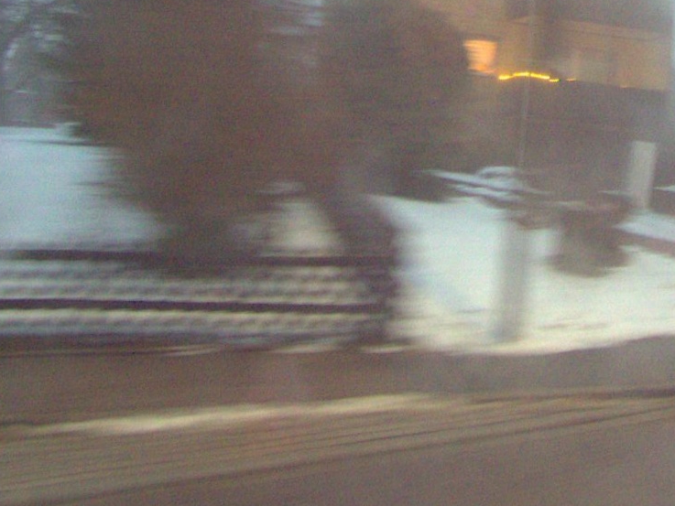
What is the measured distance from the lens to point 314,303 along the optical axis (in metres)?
7.28

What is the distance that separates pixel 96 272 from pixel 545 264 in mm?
5352

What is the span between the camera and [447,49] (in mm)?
13867

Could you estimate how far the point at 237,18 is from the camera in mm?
8296

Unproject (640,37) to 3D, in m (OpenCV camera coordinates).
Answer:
(9.36, -6.39, 27.03)

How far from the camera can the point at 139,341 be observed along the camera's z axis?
22.6ft

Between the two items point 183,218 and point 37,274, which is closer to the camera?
point 37,274

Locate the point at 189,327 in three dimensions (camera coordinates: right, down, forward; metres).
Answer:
(-1.14, 0.55, 7.13)

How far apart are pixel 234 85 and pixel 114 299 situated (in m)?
2.08

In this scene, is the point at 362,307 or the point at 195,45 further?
the point at 195,45

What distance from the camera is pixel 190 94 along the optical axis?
763cm

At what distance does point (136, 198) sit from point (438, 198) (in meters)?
6.54

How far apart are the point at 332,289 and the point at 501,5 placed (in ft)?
66.9

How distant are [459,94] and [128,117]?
7.93 metres

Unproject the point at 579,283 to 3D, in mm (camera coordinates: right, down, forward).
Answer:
(2657, 318, 9790)

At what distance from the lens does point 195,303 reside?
704 centimetres

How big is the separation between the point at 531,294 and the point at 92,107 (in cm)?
460

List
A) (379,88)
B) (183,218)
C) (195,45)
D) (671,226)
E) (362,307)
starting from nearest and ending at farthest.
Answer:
(362,307) → (195,45) → (183,218) → (379,88) → (671,226)

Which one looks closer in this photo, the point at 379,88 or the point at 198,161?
the point at 198,161

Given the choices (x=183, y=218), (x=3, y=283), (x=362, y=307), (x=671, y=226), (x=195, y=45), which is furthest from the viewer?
(x=671, y=226)

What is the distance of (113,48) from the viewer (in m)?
7.25

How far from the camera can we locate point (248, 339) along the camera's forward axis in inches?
280

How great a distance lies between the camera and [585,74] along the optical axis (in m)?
31.7
